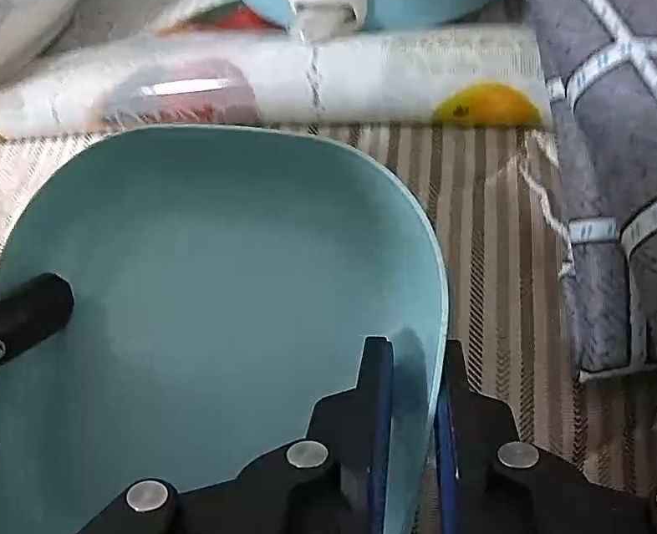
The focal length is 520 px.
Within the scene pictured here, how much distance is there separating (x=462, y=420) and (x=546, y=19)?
115mm

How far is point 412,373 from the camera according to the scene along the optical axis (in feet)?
0.390

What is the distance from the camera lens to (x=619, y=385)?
5.27 inches

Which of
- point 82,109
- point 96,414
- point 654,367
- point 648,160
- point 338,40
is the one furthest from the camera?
point 82,109

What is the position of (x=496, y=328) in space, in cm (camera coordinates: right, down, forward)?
(5.1, 1.9, 15.0)

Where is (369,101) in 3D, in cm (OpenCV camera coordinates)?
(1.4, -5.7, 17.2)

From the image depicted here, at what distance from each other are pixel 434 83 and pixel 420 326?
0.087 meters

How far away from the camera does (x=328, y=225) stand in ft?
0.495

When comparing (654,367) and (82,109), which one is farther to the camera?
(82,109)

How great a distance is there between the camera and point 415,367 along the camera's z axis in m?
0.119

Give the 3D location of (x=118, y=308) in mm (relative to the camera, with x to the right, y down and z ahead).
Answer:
(-70, 15, 161)

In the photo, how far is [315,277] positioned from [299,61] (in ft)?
0.257

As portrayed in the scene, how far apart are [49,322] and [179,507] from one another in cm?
9.9

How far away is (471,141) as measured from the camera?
17.9 centimetres

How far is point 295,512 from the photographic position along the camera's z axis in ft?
0.237

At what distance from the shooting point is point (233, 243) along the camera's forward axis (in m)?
0.160

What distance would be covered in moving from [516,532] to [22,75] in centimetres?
28.8

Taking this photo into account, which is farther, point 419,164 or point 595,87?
point 419,164

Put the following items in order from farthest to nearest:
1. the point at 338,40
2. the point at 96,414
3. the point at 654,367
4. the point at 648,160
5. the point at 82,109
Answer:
the point at 82,109
the point at 338,40
the point at 96,414
the point at 654,367
the point at 648,160

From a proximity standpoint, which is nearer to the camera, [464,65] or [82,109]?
[464,65]

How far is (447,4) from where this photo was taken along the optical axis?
0.184 meters

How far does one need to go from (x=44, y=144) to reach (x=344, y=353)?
0.616ft

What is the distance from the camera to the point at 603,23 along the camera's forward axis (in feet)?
0.367
